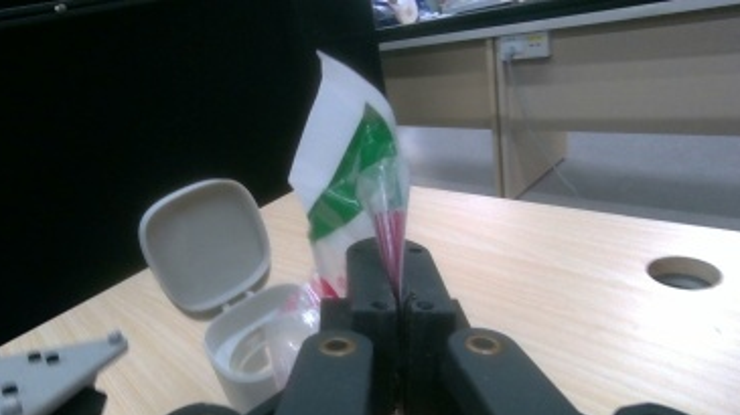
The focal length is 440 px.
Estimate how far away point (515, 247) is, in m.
0.447
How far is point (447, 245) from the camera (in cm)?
48.1
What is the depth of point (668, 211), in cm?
154.0
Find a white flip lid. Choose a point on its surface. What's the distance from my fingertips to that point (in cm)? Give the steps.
Where the fingertips would meet: at (376, 268), depth ≈ 11.2 cm
White flip lid: at (203, 235), depth ≈ 27.0 cm
Forward = object depth − fingertip depth = 27.0 − 11.2 = 15.8 cm
Right of the fingertips ≈ -9.3 cm
Down from the fingertips ≈ -1.1 cm
Distance = √(forward² + right² + down²) = √(15.8² + (-9.3)² + (-1.1)²) = 18.4 cm
